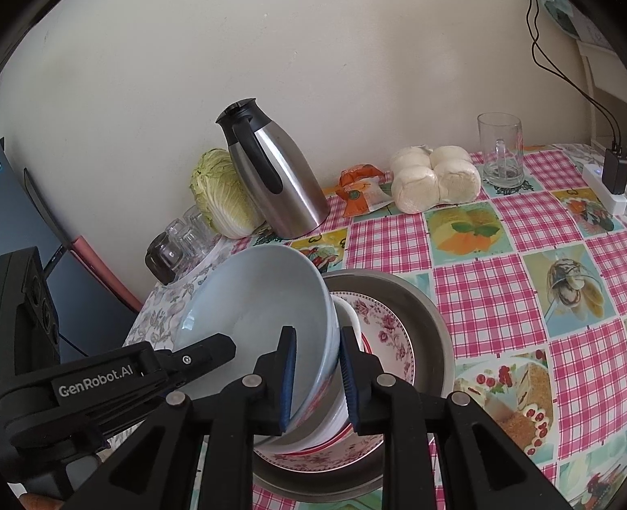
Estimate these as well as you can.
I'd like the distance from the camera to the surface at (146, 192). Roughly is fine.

Its depth is about 29 in.

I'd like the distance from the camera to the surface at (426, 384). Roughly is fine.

Its depth is about 6 in.

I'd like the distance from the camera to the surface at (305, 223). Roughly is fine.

Its depth is about 18 in.

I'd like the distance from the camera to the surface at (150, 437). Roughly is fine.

Its depth is about 2 in.

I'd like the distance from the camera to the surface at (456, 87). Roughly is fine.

Its depth is about 15 in.

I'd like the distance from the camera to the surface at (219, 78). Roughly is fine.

Its depth is about 18 in.

